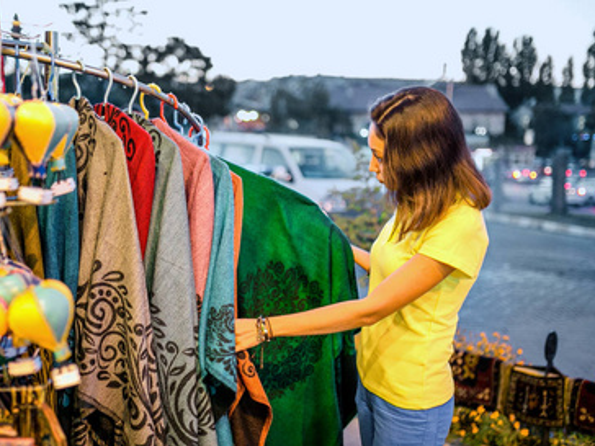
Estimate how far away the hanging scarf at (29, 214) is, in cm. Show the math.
Edge pixels: (15, 143), (34, 273)
True size: about 26.8 cm
Size in the image = sqrt((34 - 15)^2 + (273 - 143)^2) = 131 px
Focal length: about 630 px
Distance from the camera = focal length * true size / size in the image = 630 * 26.8 / 131 = 128.9 cm
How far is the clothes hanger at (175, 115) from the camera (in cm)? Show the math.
Edge pixels: (172, 92), (180, 133)
True size: about 13.1 cm
Size in the image = sqrt((180 - 172)^2 + (133 - 92)^2) = 42 px
Distance from the camera = focal length * true size / size in the image = 630 * 13.1 / 42 = 196.5 cm
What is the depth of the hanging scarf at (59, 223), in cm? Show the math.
Edge pixels: (68, 152), (74, 298)
True size: about 30.9 cm
Size in the image = sqrt((74 - 68)^2 + (298 - 152)^2) = 146 px
Distance from the camera = focal length * true size / size in the image = 630 * 30.9 / 146 = 133.3 cm
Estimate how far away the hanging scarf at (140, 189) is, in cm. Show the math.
Edge pixels: (94, 106), (144, 258)
True size: about 35.2 cm
Size in the image = sqrt((144 - 94)^2 + (258 - 106)^2) = 160 px
Distance from the camera = focal length * true size / size in the image = 630 * 35.2 / 160 = 138.6 cm
